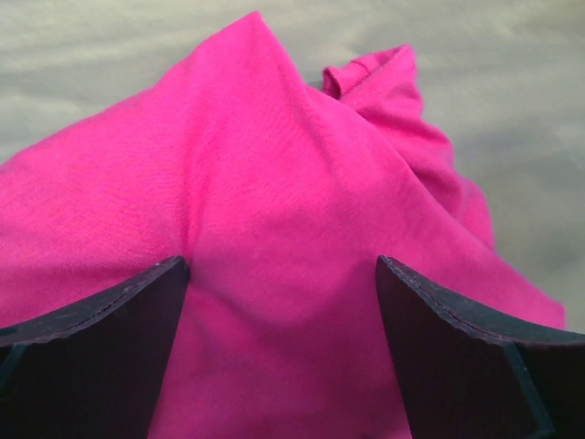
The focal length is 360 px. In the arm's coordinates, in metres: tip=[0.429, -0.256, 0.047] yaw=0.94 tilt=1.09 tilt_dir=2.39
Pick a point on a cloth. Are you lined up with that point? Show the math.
Cloth: at (274, 183)
Where the gripper would land if it went straight down: (281, 263)
Offset right in the image ≈ -0.004 m
Offset up in the image ≈ 0.032 m
Image right, in the arm's axes = (cos(yaw), sin(yaw)) = (cos(0.94), sin(0.94)) = (0.590, 0.808)
Image up, in the arm's axes = (-sin(yaw), cos(yaw)) = (-0.808, 0.590)
Move = offset right × image right + offset up × image up = -0.004 × (0.590, 0.808) + 0.032 × (-0.808, 0.590) = (-0.028, 0.016) m
New position = tip + move = (0.429, -0.256) + (-0.028, 0.016) = (0.401, -0.240) m
Distance to move = √((-0.028)² + 0.016²) = 0.032 m
Lined up (within 0.02 m)? 0.032 ≥ 0.02, so no
